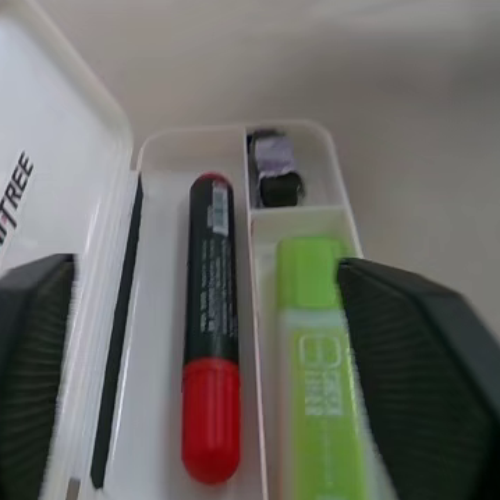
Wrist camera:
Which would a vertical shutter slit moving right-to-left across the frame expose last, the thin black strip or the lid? the thin black strip
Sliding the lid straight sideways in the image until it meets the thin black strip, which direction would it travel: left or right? left
